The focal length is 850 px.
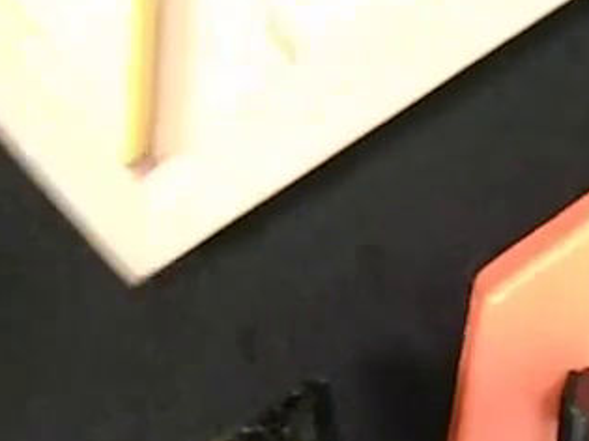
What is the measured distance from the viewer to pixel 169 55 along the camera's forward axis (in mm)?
105

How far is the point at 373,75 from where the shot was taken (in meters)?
0.099

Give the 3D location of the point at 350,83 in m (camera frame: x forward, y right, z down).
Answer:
(0.100, 0.007, -0.016)

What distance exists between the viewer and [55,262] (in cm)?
12.2

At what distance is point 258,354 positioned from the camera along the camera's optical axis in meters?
0.124

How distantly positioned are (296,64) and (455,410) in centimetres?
5.5

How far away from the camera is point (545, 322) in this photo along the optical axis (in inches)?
4.38

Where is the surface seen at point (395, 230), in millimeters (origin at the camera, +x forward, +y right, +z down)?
(113, 13, 1)

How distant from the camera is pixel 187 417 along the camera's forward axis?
0.426 ft

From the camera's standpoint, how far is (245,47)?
0.103 metres

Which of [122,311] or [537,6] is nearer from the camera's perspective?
[537,6]

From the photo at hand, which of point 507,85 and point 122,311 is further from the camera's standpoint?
point 122,311

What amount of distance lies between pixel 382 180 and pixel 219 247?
0.080ft

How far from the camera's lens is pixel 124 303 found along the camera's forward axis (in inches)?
4.85

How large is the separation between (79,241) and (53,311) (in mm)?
12

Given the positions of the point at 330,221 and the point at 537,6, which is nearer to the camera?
the point at 537,6

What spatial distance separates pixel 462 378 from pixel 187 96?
5.4 centimetres

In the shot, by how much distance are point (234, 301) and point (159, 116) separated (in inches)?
1.11

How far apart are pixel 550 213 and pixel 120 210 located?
55mm

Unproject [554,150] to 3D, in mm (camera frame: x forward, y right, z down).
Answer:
(105, 33, -9)

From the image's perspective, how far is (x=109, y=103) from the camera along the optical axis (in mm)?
106
